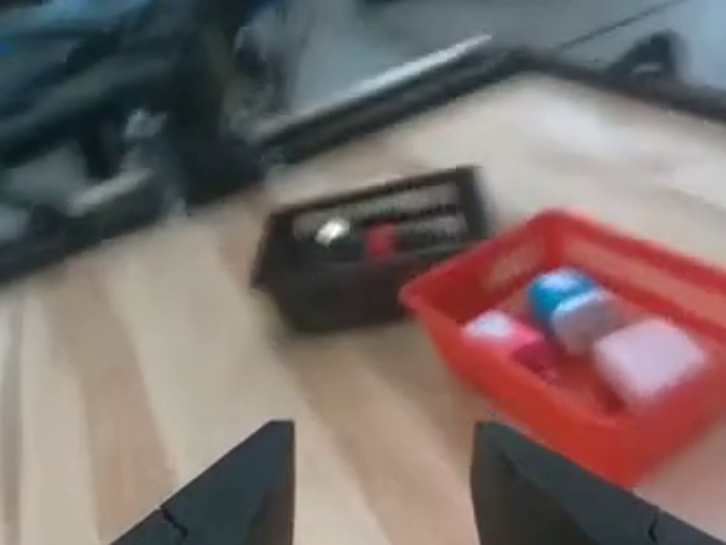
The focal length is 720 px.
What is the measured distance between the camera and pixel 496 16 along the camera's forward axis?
12.835 feet

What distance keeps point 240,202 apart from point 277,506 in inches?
25.55

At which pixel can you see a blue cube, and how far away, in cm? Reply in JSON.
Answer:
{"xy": [558, 295], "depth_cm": 40.0}

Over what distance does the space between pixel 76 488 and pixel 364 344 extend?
0.650 feet

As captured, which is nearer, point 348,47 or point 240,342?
point 240,342

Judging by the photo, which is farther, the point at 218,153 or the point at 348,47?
the point at 348,47

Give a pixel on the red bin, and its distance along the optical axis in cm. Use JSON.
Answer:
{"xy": [603, 331], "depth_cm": 38.7}

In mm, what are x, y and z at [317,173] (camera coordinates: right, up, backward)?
(-47, 98, -728)

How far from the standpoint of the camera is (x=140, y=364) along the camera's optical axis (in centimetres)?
50.9

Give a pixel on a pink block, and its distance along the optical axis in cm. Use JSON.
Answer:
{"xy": [647, 360], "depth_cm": 35.0}

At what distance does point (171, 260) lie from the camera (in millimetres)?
643

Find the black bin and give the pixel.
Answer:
(370, 242)

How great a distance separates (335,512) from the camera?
13.84 inches

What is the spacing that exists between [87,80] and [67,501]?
78.7 centimetres

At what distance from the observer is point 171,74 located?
0.682 metres

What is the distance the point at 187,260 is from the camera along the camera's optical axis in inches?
24.96

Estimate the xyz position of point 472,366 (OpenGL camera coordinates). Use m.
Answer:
(0.056, -0.050, -0.378)

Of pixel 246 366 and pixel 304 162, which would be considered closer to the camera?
pixel 246 366

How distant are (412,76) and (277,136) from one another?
183 mm

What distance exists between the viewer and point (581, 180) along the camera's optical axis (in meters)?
0.579

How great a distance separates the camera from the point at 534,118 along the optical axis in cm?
70.8
